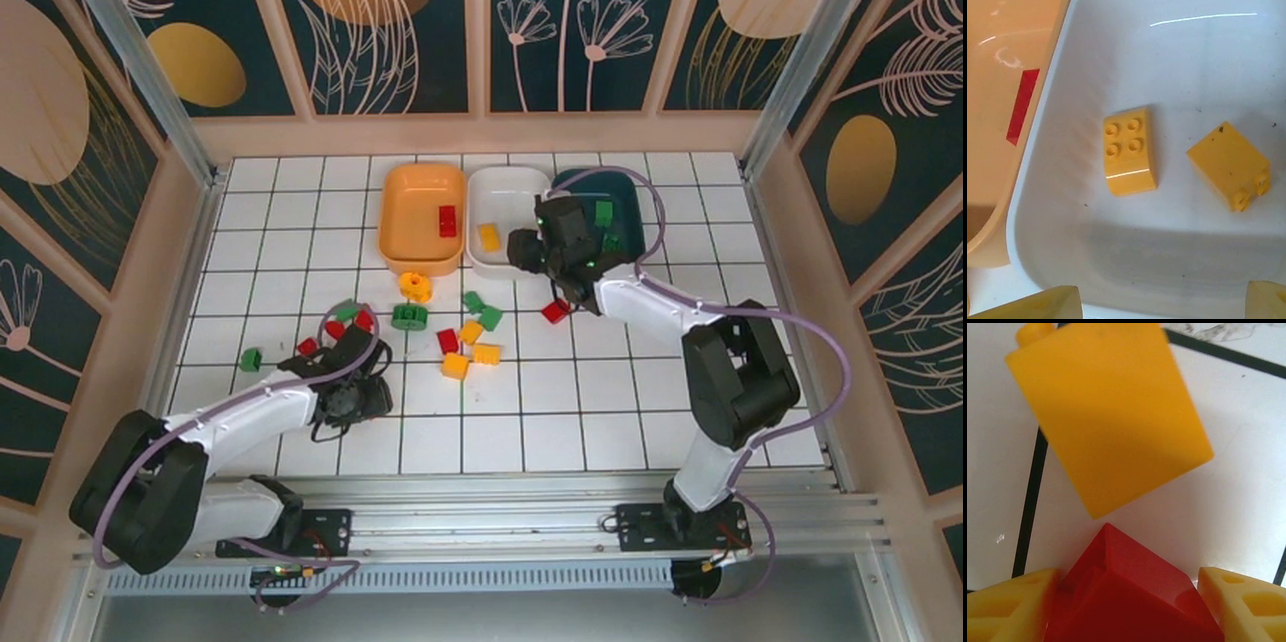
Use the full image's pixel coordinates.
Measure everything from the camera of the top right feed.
Question: How far is the studs-up yellow brick seen at (1129,151) from the end of the gripper fingers in cm?
Answer: approximately 15.4 centimeters

